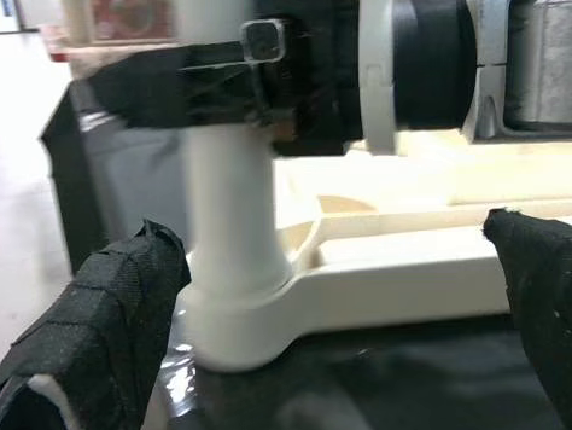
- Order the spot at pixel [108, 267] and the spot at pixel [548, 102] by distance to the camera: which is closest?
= spot at pixel [108, 267]
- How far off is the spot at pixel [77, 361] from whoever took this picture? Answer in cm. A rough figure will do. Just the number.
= 6
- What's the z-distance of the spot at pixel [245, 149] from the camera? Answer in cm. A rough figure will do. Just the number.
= 18
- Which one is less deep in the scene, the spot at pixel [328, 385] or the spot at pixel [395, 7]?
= spot at pixel [395, 7]
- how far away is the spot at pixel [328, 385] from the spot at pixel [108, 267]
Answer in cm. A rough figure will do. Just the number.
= 16
